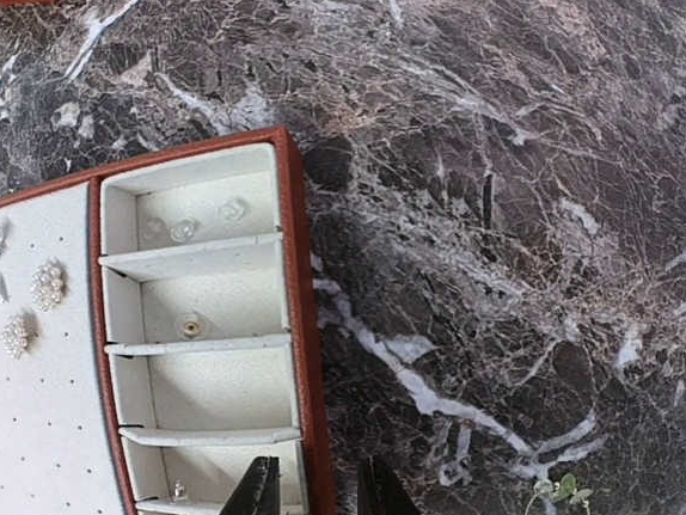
Q: the depth at the spot at x=634, y=281 (cm)? Answer in a sentence.
A: The spot at x=634, y=281 sits about 11.1 centimetres away.
Q: Report the depth value at the spot at x=252, y=34. Give it in cm. Tell me briefly.
A: 12.8 centimetres, roughly.
Q: what depth is the spot at x=219, y=489 at
Give it in cm. Tell me briefly.
A: Roughly 9.7 centimetres from the viewpoint.
Q: Work out how far the spot at x=144, y=429 is from the camera's viewpoint. Give it in cm. Tell me briefly.
A: About 9.6 centimetres.
Q: i need the depth for the spot at x=360, y=298
Give it in cm. Tell me briefly.
A: Somewhere near 11.8 centimetres.
